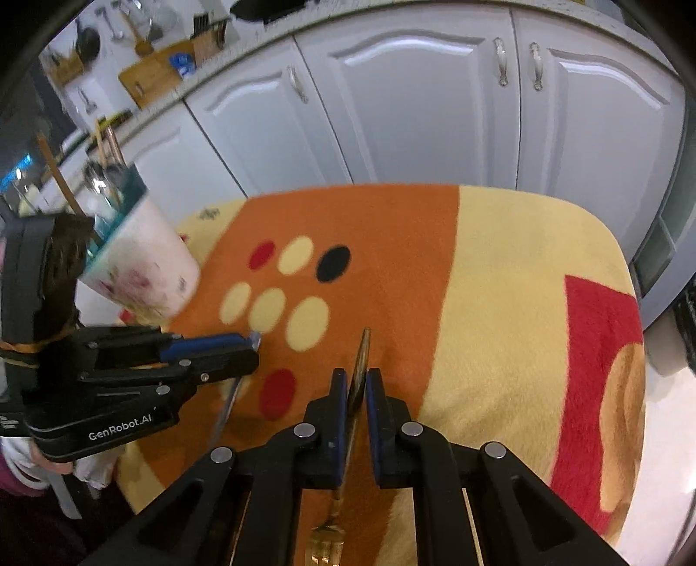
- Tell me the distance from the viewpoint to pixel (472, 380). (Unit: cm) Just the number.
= 13.2
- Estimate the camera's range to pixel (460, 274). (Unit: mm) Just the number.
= 168
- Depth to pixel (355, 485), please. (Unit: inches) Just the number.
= 4.8
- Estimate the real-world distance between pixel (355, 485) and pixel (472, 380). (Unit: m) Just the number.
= 0.085
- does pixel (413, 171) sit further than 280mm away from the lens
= Yep.
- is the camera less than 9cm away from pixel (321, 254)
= Nope.
